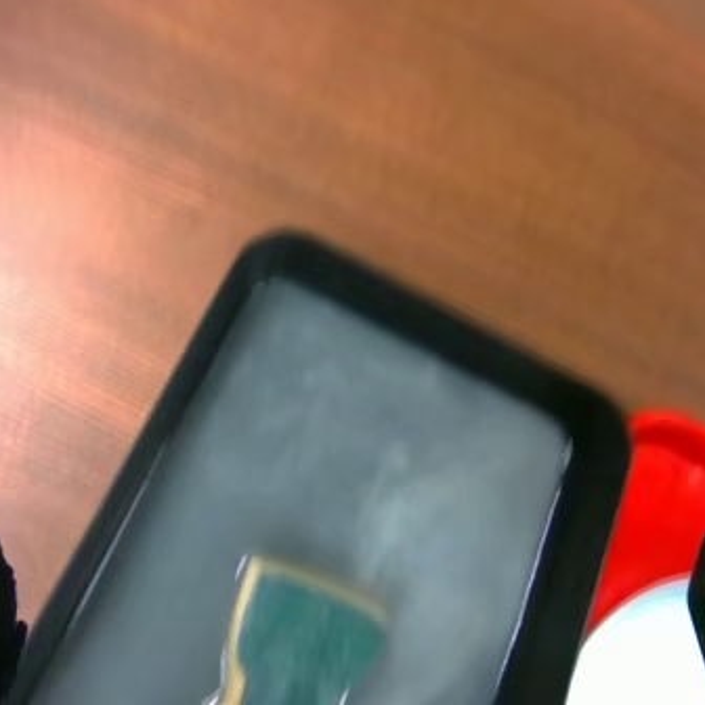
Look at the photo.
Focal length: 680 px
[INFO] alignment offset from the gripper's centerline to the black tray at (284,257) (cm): left 3 and down 3
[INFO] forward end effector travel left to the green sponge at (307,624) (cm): 12
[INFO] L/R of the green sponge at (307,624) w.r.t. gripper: left
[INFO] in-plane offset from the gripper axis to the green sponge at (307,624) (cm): left 2 and down 15
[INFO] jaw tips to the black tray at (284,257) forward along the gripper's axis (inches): 8
